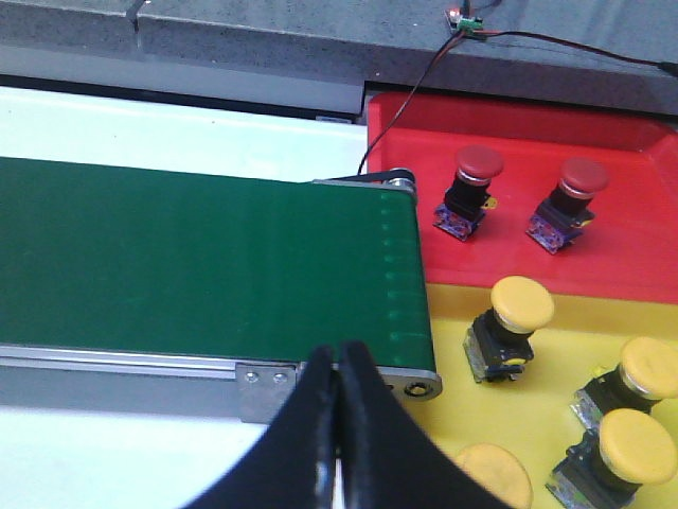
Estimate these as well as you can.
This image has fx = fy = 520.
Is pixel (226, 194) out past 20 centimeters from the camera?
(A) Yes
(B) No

A

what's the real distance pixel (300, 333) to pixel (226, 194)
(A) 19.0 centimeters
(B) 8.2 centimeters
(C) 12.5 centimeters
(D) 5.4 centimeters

C

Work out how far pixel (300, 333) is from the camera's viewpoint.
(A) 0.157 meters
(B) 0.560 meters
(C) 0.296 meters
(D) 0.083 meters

C

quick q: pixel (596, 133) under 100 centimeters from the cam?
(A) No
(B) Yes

B

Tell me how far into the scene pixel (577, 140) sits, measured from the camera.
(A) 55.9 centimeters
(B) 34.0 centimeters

A

